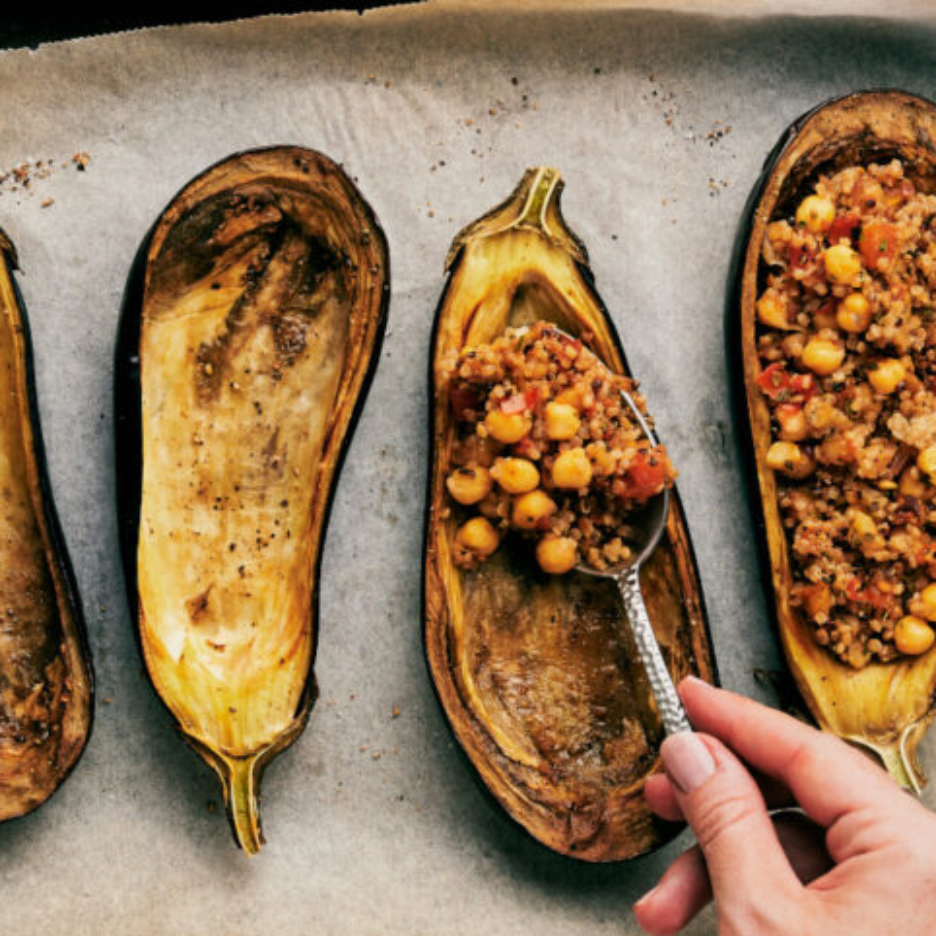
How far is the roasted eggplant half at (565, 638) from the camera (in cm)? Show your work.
Edge pixels: (482, 215), (617, 861)
Actual size ~ 19.7 cm
Apparent size = sqrt((617 - 482)**2 + (861 - 215)**2) = 660 px
Focal length ~ 2770 px
Depth = focal length * actual size / apparent size = 2770 * 19.7 / 660 = 82.7 cm
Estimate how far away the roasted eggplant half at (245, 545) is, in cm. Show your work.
Edge pixels: (360, 190), (240, 847)
Actual size ~ 20.0 cm
Apparent size = sqrt((360 - 240)**2 + (847 - 190)**2) = 668 px
Depth = focal length * actual size / apparent size = 2770 * 20.0 / 668 = 82.9 cm
